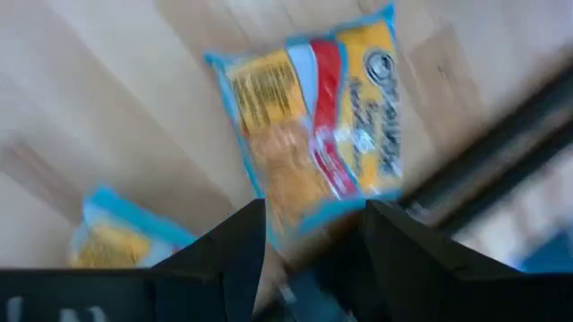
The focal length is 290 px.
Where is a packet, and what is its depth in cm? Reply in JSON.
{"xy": [311, 97], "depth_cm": 16.2}
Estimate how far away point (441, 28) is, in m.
0.22
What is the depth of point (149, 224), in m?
0.18
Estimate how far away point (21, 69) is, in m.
0.16
